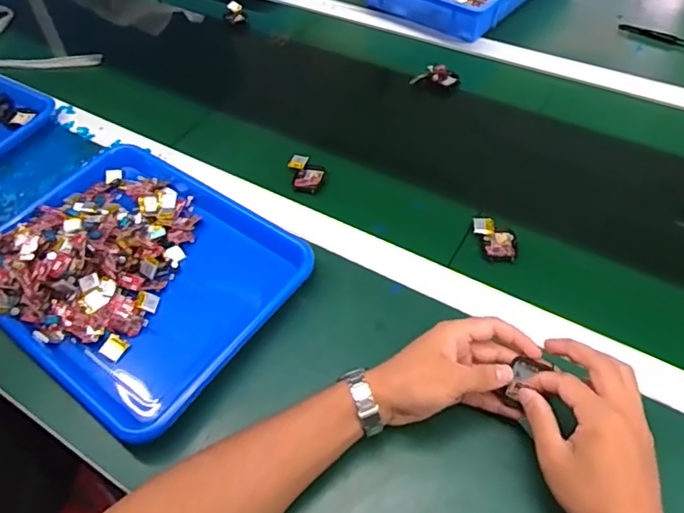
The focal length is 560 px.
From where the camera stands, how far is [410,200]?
2.116ft

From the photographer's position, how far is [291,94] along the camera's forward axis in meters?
1.30

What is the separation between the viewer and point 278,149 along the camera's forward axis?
2.311 feet

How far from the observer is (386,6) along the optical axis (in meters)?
0.89

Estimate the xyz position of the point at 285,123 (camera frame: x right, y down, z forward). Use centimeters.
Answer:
(-13.5, -32.1, 132.8)

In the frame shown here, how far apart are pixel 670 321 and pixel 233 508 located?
0.43 meters

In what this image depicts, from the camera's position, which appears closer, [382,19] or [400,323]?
[400,323]

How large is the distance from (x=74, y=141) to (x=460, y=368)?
0.61 m

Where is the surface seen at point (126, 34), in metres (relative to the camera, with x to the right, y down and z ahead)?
(-0.499, -0.512, 1.253)

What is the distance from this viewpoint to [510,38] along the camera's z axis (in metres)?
0.97

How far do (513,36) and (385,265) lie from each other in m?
0.50

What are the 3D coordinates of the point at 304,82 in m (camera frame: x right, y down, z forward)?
(-0.089, -0.414, 1.297)

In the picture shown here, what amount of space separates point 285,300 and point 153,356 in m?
0.14

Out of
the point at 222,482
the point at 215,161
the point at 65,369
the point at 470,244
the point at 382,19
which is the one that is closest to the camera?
the point at 222,482

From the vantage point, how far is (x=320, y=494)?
0.46 meters

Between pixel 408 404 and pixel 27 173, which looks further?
pixel 27 173

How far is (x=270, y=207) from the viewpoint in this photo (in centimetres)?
79.8

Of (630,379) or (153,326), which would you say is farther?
(153,326)

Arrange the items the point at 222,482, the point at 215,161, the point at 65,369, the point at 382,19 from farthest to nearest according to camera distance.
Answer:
the point at 382,19 → the point at 215,161 → the point at 65,369 → the point at 222,482

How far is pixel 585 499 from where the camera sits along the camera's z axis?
1.274ft

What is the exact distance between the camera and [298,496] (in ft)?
1.48

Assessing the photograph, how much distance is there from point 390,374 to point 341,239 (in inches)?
15.13

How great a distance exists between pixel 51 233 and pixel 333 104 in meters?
0.85
